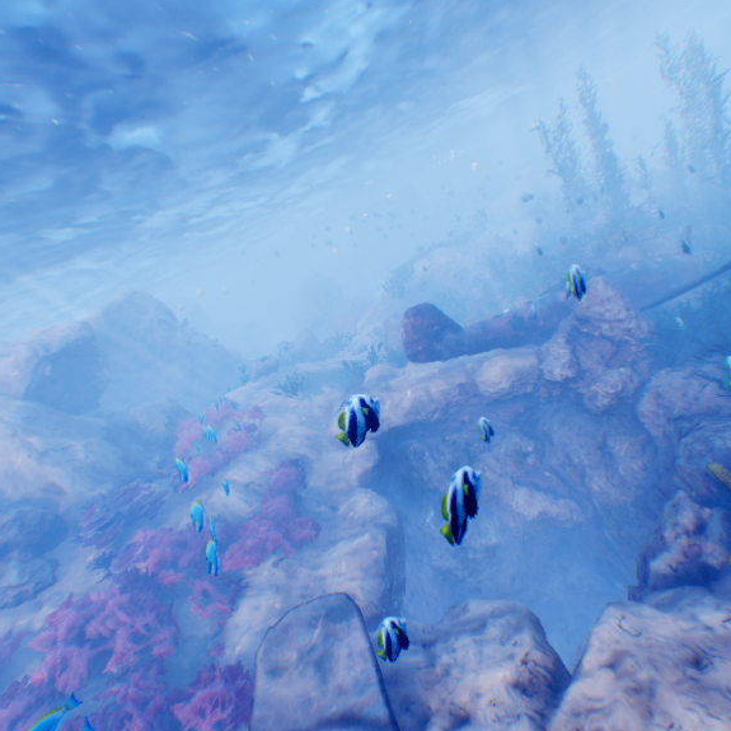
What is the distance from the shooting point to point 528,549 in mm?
14267

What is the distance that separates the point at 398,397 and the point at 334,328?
71.5 ft

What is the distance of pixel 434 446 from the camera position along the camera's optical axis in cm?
1543

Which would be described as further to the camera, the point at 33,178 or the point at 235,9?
the point at 33,178

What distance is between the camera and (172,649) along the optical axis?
8563 millimetres

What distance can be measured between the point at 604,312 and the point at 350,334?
19.2 meters

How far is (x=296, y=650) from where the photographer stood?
629 centimetres

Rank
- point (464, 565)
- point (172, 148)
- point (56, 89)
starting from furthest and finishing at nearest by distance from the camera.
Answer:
point (172, 148) > point (464, 565) > point (56, 89)

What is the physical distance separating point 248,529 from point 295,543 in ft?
4.90

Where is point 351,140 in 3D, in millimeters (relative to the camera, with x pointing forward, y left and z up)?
(28861, 947, 15515)

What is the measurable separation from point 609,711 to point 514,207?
46085mm

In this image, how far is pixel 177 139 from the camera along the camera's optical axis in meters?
16.5

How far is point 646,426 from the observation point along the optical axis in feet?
31.4

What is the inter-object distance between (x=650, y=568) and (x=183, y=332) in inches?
1131

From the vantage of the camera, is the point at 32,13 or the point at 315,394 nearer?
the point at 32,13

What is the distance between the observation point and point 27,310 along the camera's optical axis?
31.0 meters

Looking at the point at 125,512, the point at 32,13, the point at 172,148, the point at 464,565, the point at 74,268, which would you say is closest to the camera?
the point at 32,13

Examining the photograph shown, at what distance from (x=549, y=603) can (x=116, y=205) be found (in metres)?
25.5

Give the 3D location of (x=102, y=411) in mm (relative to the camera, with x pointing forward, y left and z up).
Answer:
(17717, 11429, -2030)

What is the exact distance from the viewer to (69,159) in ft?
46.6

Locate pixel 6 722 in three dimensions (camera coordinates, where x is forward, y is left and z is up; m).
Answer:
(7.17, 6.50, -6.49)

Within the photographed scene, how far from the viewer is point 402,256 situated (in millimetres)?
53178

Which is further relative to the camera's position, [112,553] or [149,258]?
[149,258]
